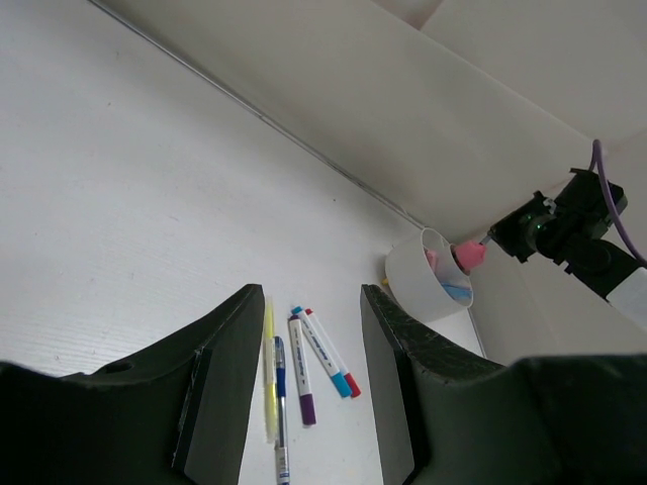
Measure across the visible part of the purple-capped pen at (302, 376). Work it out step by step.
Actual span: about 12.2 cm
Edges: (293, 315), (310, 424)
Span in pixels = sqrt((310 - 293)^2 + (424 - 315)^2) = 110 px
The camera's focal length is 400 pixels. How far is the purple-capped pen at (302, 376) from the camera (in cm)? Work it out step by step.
Distance from the camera = focal length * actual span / span in pixels = 400 * 12.2 / 110 = 44.4 cm
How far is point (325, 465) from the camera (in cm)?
40.1
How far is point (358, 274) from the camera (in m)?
0.63
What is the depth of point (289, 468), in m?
0.37
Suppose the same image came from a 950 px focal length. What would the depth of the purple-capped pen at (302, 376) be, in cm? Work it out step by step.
Distance from the camera = focal length * actual span / span in pixels = 950 * 12.2 / 110 = 105.4 cm
